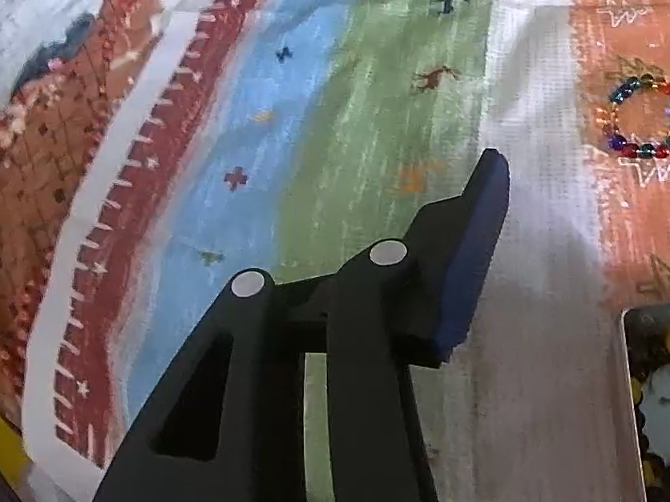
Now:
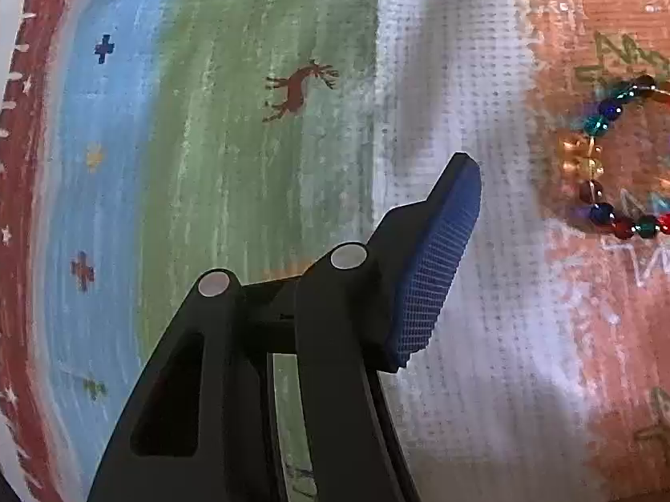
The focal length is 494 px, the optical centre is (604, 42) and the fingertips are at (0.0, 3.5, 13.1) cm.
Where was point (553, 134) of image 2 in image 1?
[591, 104]
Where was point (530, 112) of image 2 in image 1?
[577, 92]
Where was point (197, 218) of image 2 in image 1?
[353, 142]
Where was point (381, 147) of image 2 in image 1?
[486, 108]
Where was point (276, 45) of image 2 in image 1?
[420, 58]
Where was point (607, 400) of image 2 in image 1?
[618, 257]
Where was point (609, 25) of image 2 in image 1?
[626, 52]
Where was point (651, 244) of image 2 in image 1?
[650, 164]
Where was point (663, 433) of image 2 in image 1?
[659, 288]
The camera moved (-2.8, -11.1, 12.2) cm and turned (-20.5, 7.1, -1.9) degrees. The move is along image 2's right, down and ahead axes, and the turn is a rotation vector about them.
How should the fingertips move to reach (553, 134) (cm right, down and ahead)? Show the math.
In image 1: (591, 104)
Lens distortion: small
Without the rotation = (591, 104) rotated by (20.5, -7.1, 1.9) degrees = (529, -77)
Disparity in y = -77 − 134 = -211 px
Pixels from centre = -77 − 42 = -119 px
Depth = (focal length × move down − pixels from centre × move ahead) ÷ disparity = (494 × (-11.1) − (-119) × 12.2) ÷ (-211) = (-5483.4 − (-1451.8)) ÷ (-211) = -4031.6 ÷ (-211) = 19.1 cm
Right of the camera = (x − centre x) × depth ÷ focal length = (553 − 604) × 19.1 ÷ 494 = -2.0 cm
Down from the camera = (y − centre y) × depth ÷ focal length = (134 − 42) × 19.1 ÷ 494 = 3.6 cm
Offset = (right, down, depth) − fingertips = (-2.0, 3.6, 19.1) − (0.0, 3.5, 13.1) = (-2.0, 0.1, 6.0) cm
Is that point where the fingertips would close? no
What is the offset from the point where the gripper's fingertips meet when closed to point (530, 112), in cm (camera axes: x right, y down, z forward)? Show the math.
In image 1: (577, 92)
Lens distortion: small
Without the rotation = (577, 92) rotated by (20.5, -7.1, 1.9) degrees = (514, -91)
Disparity in y = -91 − 112 = -203 px
Pixels from centre = -91 − 42 = -133 px
Depth = (focal length × move down − pixels from centre × move ahead) ÷ disparity = (494 × (-11.1) − (-133) × 12.2) ÷ (-203) = (-5483.4 − (-1622.6)) ÷ (-203) = -3860.8 ÷ (-203) = 19.0 cm
Right of the camera = (x − centre x) × depth ÷ focal length = (530 − 604) × 19.0 ÷ 494 = -2.8 cm
Down from the camera = (y − centre y) × depth ÷ focal length = (112 − 42) × 19.0 ÷ 494 = 2.7 cm
Offset = (right, down, depth) − fingertips = (-2.8, 2.7, 19.0) − (0.0, 3.5, 13.1) = (-2.8, -0.8, 5.9) cm
Is that point where the fingertips would close? no
